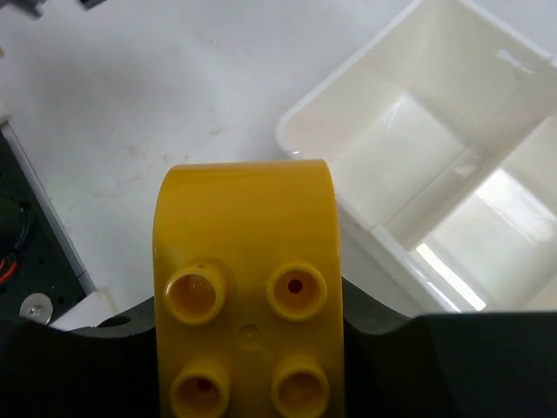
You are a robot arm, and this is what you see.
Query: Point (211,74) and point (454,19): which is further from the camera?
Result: point (211,74)
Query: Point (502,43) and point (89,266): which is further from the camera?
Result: point (89,266)
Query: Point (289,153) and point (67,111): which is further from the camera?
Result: point (67,111)
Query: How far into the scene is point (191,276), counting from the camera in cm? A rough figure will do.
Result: 7 cm
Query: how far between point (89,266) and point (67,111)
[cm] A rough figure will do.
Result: 16 cm
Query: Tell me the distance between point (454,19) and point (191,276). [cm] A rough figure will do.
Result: 23 cm
